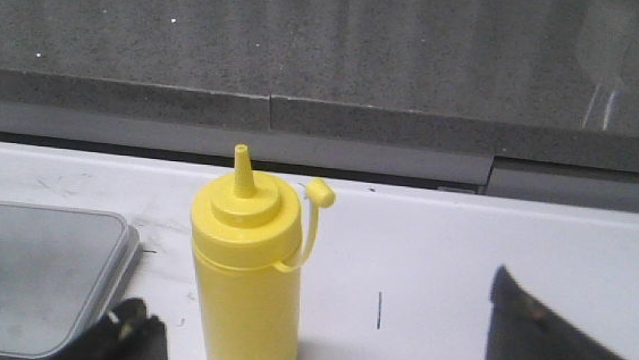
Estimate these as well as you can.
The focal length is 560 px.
[request] Compared with the jaws, is the bottle at (251,257) on the left or the right? Tell me briefly.
[reply] Left, as far as I can tell.
[request] Depth to the bottle at (251,257), please. (in meters) Tell me briefly.
[reply] Its depth is about 0.289 meters.
